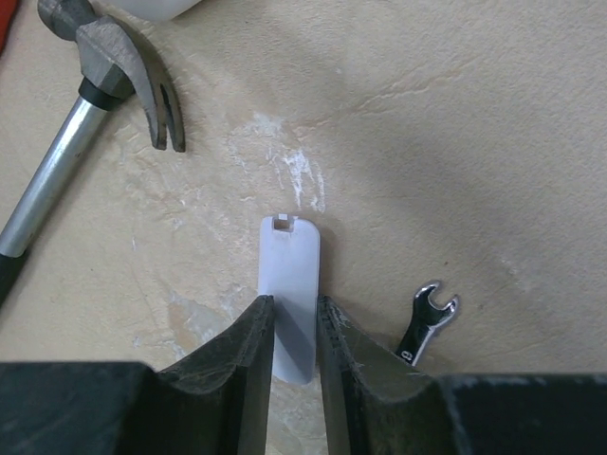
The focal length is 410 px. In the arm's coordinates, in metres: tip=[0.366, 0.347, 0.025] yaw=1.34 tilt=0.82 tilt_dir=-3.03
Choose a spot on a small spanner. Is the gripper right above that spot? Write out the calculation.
Small spanner: pixel (432, 317)
Spot straight below the gripper: (294, 306)
Gap right in the image ≈ 0.048 m
Gap up in the image ≈ -0.002 m
Image right, in the arm's axes = (cos(yaw), sin(yaw)) = (cos(1.34), sin(1.34)) = (0.229, 0.973)
Image up, in the arm's axes = (-sin(yaw), cos(yaw)) = (-0.973, 0.229)
Move = gap right · image right + gap up · image up = 0.048 · (0.229, 0.973) + (-0.002) · (-0.973, 0.229) = (0.013, 0.046) m
Goal = tip + move = (0.366, 0.347) + (0.013, 0.046) = (0.379, 0.393) m
Distance to move = √(0.013² + 0.046²) = 0.048 m
Lined up (within 0.02 m)? 0.048 ≥ 0.02, so no
